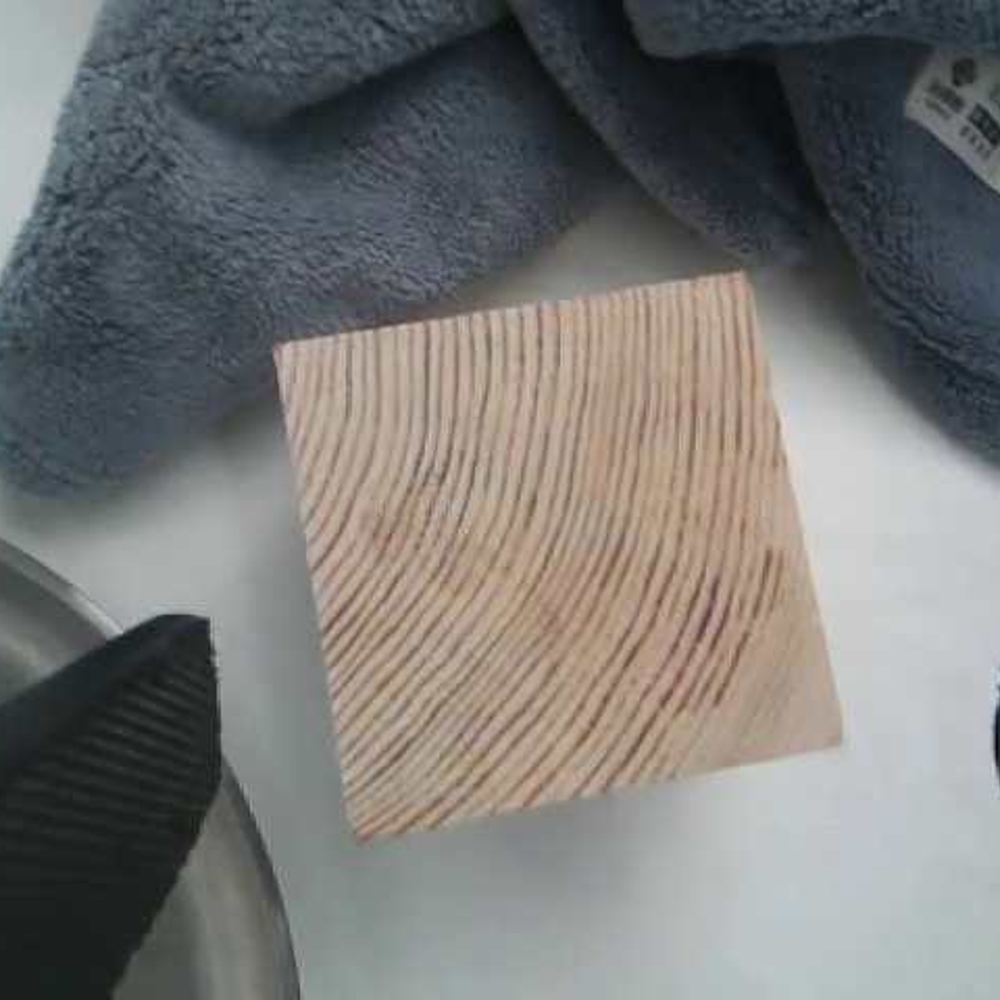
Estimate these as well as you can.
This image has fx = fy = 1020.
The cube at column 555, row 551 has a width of 77 millimetres.
